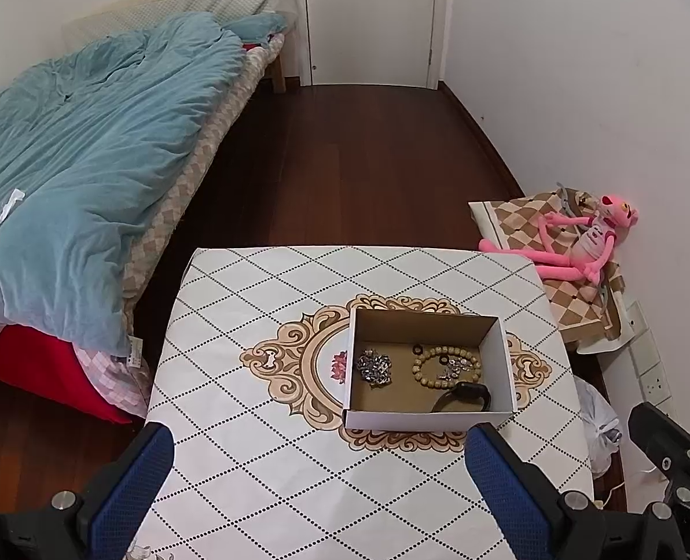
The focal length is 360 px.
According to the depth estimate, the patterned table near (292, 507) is 31.5 centimeters from the camera.
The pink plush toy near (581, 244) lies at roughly 78.8 centimeters from the camera.
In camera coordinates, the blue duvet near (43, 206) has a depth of 38.8 centimeters.
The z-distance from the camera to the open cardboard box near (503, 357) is 36.7 centimeters.
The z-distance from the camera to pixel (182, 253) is 115.1 centimeters.
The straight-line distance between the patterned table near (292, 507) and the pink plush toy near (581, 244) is 89.8 centimeters.
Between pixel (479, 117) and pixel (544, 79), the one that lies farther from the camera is pixel (479, 117).
